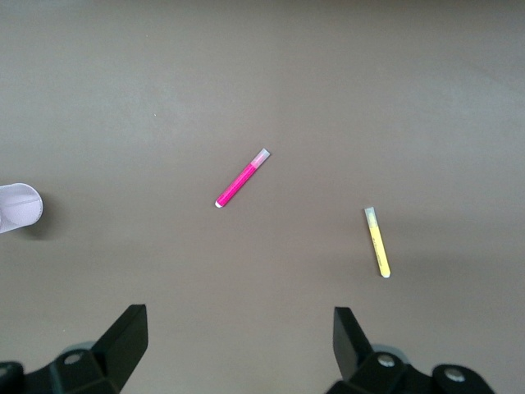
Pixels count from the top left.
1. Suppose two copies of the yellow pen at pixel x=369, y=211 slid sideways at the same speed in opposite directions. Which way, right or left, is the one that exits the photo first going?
right
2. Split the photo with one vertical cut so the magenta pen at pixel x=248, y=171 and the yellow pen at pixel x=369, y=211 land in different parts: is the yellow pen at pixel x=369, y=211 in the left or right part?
right
